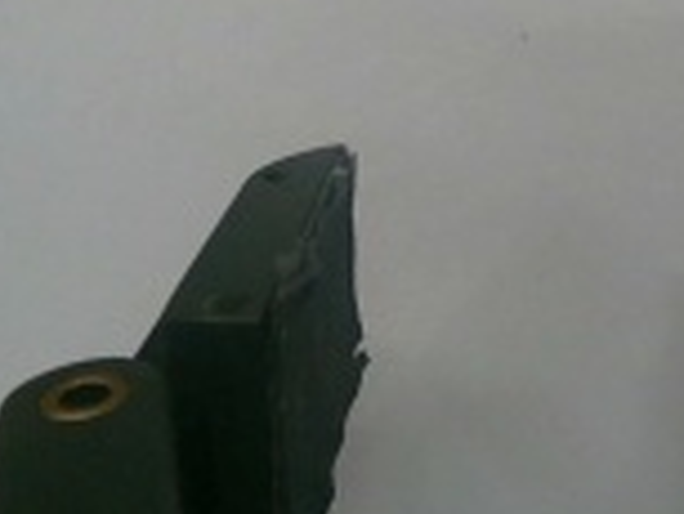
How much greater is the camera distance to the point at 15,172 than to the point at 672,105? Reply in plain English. Behind the point at 672,105, at a greater camera distance, sits the point at 15,172, by 26 millimetres.
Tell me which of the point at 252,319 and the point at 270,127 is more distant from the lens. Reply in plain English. Ranking the point at 252,319 and the point at 270,127 by depth, the farther comes out as the point at 270,127.
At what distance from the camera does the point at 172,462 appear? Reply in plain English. Looking through the camera, the point at 172,462 is about 64 millimetres away.
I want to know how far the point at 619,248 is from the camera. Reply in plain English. Looking through the camera, the point at 619,248 is about 124 millimetres away.
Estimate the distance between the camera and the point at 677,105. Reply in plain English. The point at 677,105 is at a depth of 132 millimetres.
